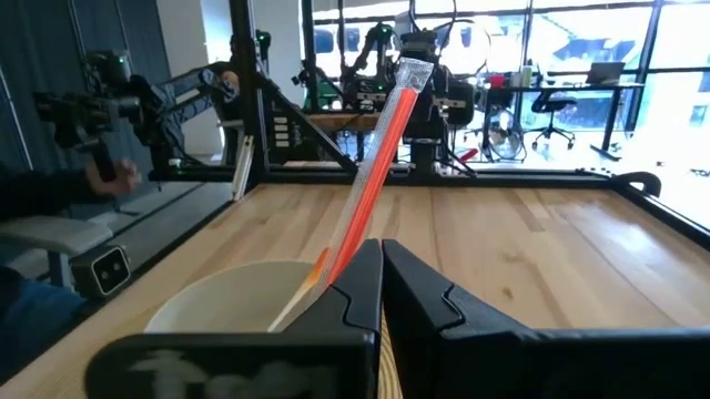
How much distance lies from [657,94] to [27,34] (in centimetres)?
579.6

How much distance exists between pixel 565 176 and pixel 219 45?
3.758 metres

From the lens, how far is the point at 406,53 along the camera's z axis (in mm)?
588

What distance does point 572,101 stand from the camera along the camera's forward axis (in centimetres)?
409.7

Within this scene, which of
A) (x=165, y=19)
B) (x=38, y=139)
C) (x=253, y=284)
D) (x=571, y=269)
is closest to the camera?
(x=253, y=284)

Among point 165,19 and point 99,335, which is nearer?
point 99,335

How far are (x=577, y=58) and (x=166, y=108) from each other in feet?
14.909

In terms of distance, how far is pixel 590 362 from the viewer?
0.115 ft

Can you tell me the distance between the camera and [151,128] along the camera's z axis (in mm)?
796

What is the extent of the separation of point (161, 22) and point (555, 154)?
442.5 cm

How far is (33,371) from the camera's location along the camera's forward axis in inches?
12.33

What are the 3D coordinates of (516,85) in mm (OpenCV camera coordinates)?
(1789, -1222, 3947)

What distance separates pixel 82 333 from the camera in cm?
35.9

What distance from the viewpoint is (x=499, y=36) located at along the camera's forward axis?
401.3cm

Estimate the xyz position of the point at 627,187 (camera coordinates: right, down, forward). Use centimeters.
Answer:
(50.8, -1.7, 66.3)

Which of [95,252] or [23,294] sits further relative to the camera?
[23,294]

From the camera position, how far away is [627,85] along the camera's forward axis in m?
3.803

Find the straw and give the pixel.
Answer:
(382,166)
